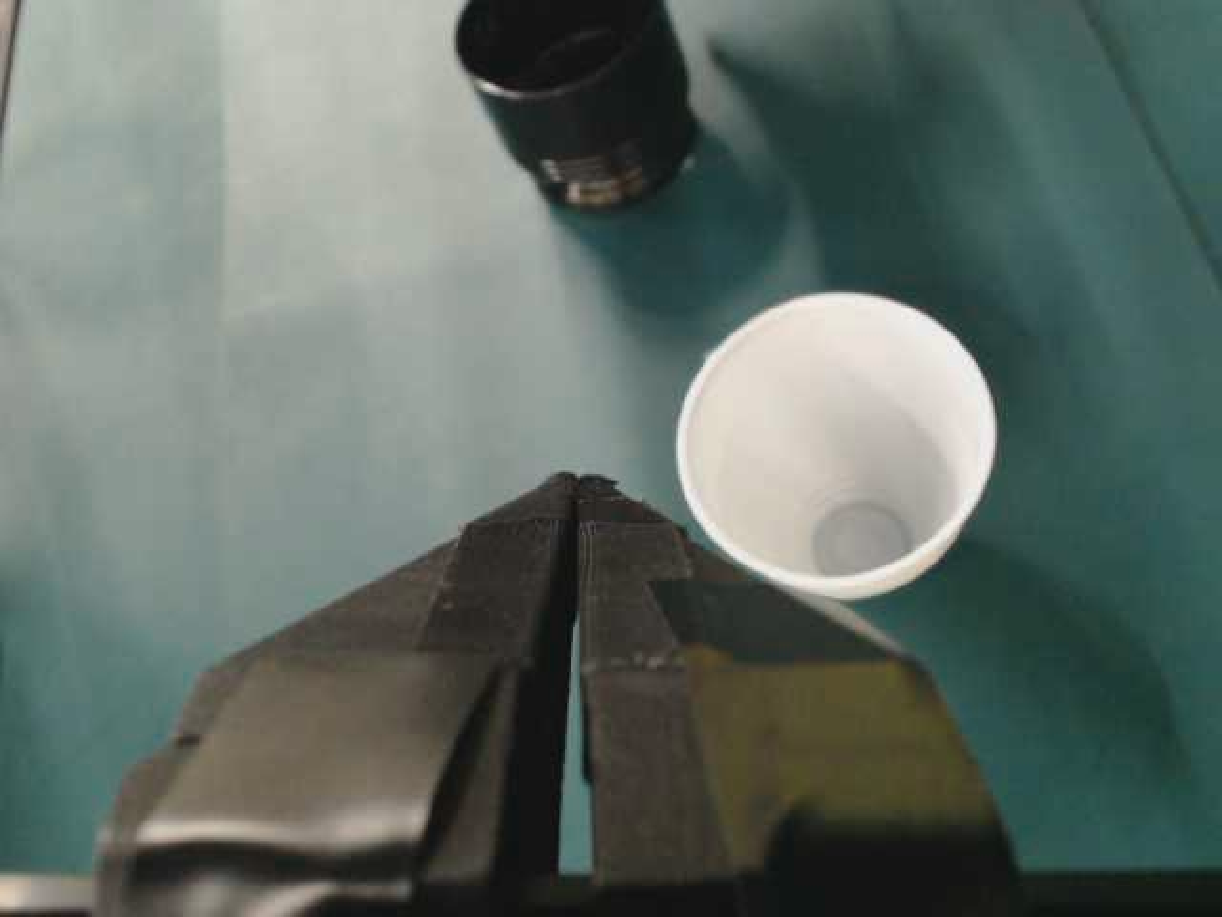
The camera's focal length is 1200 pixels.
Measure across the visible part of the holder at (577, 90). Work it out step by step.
Physical size: about 7.2 cm
Edges: (482, 105), (690, 105)
Size in pixels = 690 - 482 = 208 px
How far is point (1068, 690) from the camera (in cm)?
32.2
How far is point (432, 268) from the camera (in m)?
0.444
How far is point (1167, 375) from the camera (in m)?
0.349
